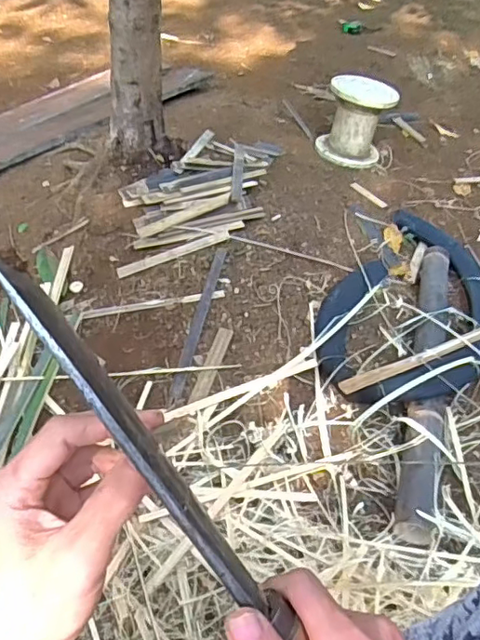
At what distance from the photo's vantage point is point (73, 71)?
213.9 cm

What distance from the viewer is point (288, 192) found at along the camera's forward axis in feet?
4.852

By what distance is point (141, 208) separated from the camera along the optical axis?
1275mm

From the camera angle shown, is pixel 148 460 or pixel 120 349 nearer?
pixel 148 460

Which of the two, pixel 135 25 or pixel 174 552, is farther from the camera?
pixel 135 25

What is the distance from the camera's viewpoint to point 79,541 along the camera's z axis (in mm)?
261

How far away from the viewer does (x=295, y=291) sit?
1.216 meters

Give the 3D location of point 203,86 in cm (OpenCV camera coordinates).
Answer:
(-13.0, -82.5, 200.5)

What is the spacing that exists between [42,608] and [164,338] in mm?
862

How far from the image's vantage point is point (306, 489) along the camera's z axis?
0.919 meters

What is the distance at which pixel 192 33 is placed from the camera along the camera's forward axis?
8.274 feet

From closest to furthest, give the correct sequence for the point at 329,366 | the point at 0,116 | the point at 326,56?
the point at 329,366 → the point at 0,116 → the point at 326,56

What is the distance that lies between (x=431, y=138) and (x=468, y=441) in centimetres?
126.4

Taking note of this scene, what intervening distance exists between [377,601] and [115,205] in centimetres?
94.7

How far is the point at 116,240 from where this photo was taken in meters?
1.249

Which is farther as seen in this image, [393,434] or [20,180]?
[20,180]

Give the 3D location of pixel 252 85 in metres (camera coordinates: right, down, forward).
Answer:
(0.047, -0.882, 2.123)

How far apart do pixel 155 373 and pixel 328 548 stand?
43.1 cm

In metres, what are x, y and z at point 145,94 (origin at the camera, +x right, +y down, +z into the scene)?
(-0.209, -0.500, 1.256)

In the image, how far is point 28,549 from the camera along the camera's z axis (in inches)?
10.43

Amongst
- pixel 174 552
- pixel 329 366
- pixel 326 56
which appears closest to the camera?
pixel 174 552

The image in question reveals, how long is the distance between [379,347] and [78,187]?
794mm

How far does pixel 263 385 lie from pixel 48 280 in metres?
0.511
